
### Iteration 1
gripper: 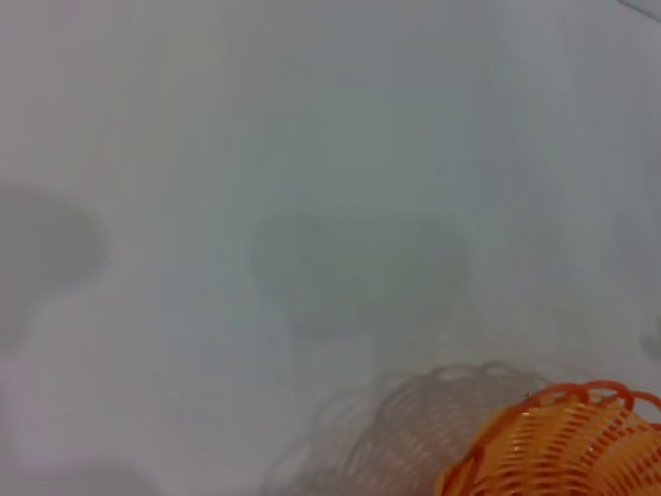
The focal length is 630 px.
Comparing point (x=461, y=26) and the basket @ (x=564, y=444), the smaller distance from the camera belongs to the basket @ (x=564, y=444).
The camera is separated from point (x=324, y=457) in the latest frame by 222 mm.

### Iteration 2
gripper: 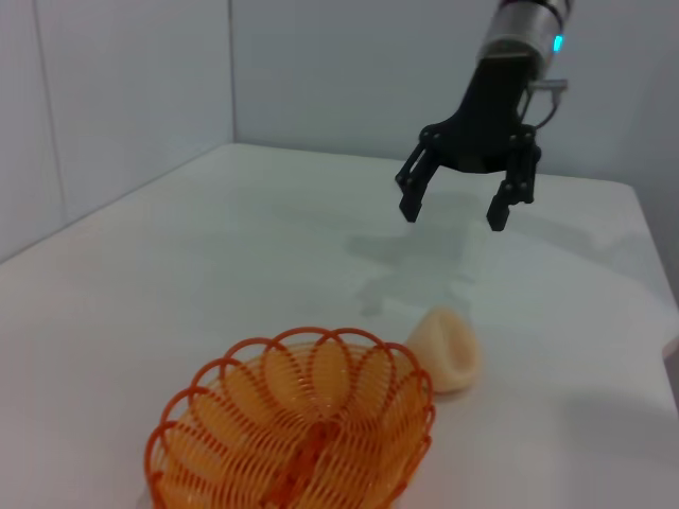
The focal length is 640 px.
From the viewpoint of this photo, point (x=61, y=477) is 353 mm away.

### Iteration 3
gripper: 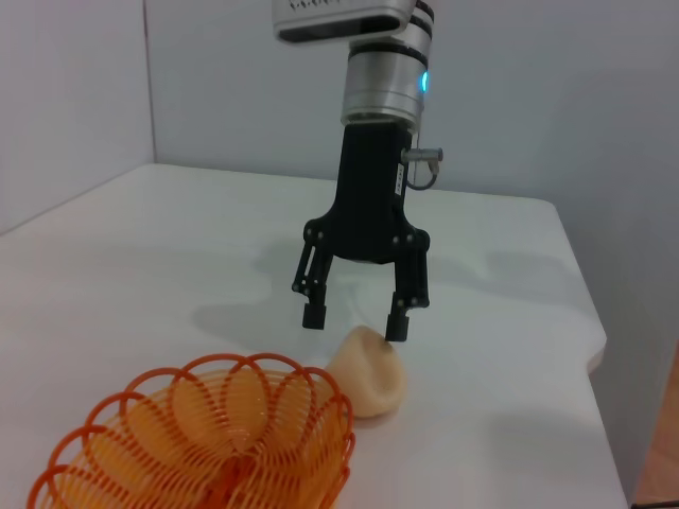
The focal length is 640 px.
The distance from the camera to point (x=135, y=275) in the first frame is 201 mm.
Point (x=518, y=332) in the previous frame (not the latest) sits 502 mm from the camera.
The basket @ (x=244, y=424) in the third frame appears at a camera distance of 366 mm.
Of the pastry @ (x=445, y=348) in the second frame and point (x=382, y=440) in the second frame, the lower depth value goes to point (x=382, y=440) in the second frame.
